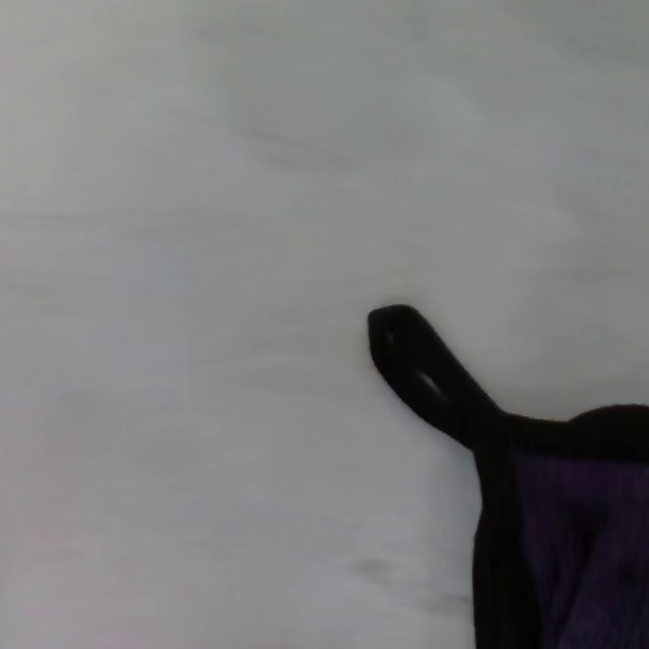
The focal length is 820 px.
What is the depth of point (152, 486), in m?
0.220
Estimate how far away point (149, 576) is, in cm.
21.6
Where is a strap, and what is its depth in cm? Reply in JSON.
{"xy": [413, 357], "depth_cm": 21.9}
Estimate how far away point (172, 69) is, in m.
0.231
